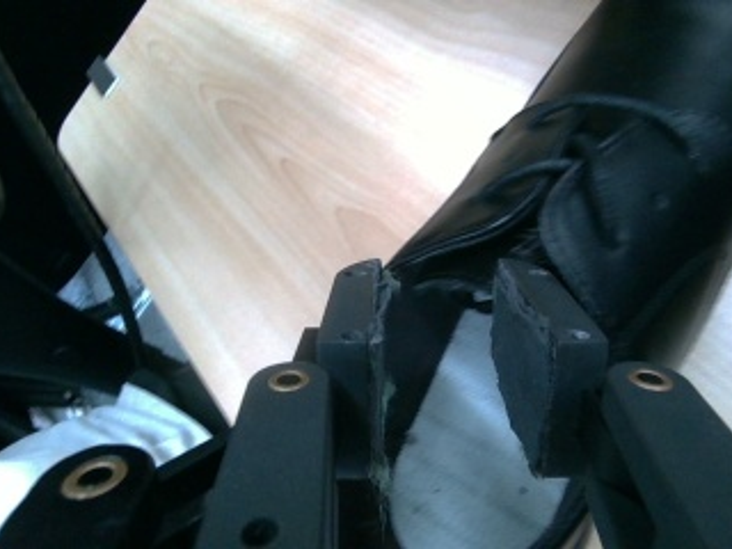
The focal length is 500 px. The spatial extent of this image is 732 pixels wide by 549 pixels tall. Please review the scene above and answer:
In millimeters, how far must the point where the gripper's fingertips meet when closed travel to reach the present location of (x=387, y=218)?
151

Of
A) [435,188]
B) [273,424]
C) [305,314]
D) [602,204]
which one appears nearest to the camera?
[273,424]

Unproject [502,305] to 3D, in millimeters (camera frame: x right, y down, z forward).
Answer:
(27, 6, 95)

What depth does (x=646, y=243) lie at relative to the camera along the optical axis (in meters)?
0.119

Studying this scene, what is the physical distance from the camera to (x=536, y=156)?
0.392 ft

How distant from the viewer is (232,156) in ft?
1.095

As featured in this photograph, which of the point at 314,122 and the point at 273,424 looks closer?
the point at 273,424

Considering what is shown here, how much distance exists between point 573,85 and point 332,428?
125 mm

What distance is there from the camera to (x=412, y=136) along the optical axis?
263mm

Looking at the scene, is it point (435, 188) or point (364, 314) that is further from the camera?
point (435, 188)

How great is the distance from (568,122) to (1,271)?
393 mm

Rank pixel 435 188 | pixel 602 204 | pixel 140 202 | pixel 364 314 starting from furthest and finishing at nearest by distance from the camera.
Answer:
pixel 140 202 → pixel 435 188 → pixel 602 204 → pixel 364 314

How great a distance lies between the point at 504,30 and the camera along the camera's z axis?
0.251 m

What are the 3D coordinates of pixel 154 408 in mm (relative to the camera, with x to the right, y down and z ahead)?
(-135, 86, 327)

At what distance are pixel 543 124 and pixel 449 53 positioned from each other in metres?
0.156

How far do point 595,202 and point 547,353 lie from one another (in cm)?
5.7

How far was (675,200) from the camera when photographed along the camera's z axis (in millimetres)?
121

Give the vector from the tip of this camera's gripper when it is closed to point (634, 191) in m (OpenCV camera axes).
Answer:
(0.051, -0.027, 0.009)

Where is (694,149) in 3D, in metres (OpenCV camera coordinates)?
(0.086, -0.033, 0.124)

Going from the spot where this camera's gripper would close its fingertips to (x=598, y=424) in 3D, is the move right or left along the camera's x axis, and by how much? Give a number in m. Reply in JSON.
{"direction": "right", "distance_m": 0.018}

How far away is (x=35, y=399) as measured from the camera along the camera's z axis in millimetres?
1277

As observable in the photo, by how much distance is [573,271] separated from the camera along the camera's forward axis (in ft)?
0.306

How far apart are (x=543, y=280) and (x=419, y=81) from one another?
209mm

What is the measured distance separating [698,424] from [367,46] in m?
0.287

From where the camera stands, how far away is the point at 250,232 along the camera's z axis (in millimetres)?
307

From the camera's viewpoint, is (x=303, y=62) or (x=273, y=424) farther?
(x=303, y=62)

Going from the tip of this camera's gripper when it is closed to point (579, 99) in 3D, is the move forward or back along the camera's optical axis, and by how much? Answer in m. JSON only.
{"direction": "forward", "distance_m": 0.026}
